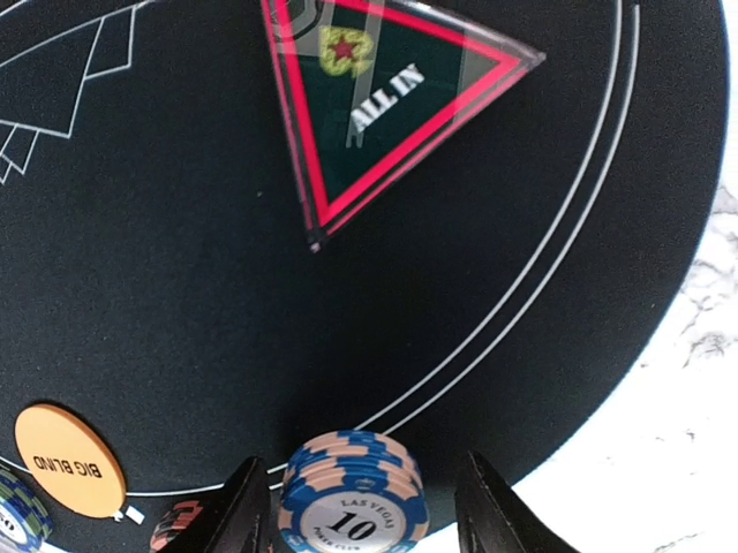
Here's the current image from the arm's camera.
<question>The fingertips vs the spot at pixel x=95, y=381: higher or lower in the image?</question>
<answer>lower</answer>
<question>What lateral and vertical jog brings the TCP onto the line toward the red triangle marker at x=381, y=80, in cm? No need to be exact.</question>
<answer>0 cm right, then 9 cm up</answer>
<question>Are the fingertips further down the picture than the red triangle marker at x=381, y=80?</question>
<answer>yes</answer>
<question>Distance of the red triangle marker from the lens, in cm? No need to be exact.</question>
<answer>8 cm</answer>
